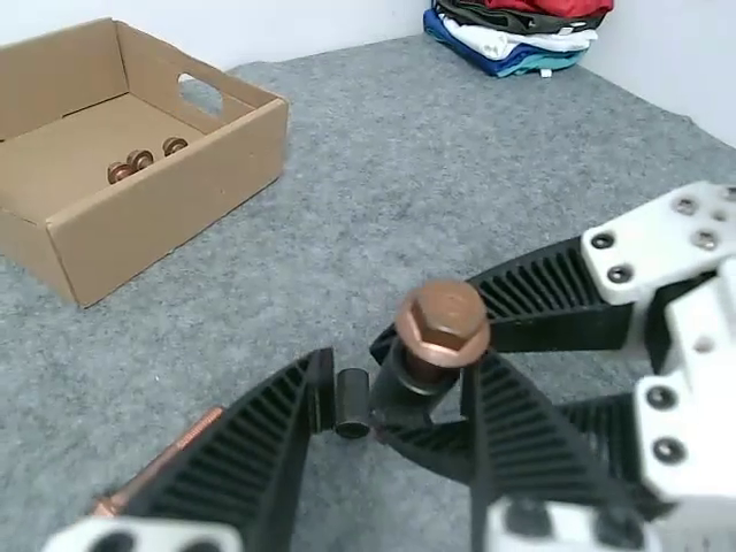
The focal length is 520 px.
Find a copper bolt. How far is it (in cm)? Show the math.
Pixel: (443, 327)
Endpoints: (430, 282), (455, 368)
Size in the image = sqrt((455 - 430)^2 + (368 - 282)^2) = 90 px
Physical size: about 2.0 cm
Depth = focal length * physical size / size in the image = 520 * 2.0 / 90 = 11.6 cm
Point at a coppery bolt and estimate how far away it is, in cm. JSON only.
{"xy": [139, 158], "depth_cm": 38.6}
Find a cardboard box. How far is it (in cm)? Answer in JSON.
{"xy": [90, 97], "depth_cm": 44.6}
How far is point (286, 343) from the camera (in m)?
0.31
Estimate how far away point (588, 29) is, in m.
0.64
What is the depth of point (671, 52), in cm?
59.6
